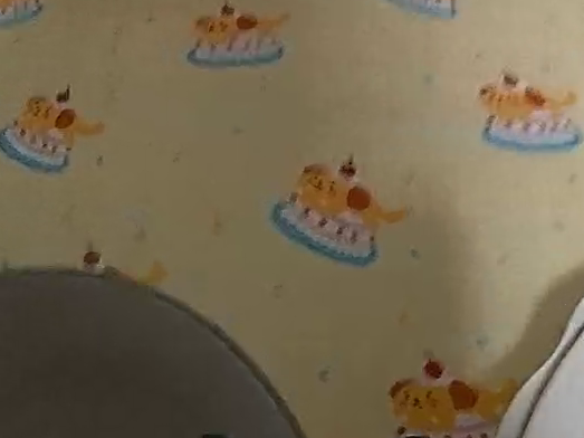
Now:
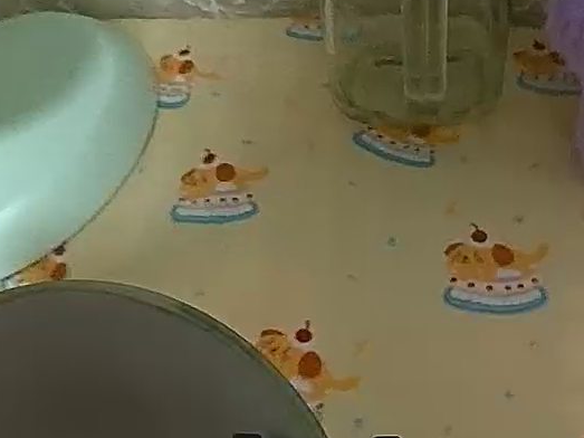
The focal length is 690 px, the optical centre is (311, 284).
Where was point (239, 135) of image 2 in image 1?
out of view
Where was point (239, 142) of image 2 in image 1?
out of view
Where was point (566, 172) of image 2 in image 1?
out of view
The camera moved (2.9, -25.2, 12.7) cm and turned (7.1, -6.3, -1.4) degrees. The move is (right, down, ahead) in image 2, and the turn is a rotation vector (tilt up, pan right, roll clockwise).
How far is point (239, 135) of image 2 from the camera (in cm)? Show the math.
In image 1: out of view, so can't triangulate
Estimated depth ≈ 29.4 cm
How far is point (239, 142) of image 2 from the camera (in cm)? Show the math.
In image 1: out of view, so can't triangulate
Estimated depth ≈ 29.2 cm
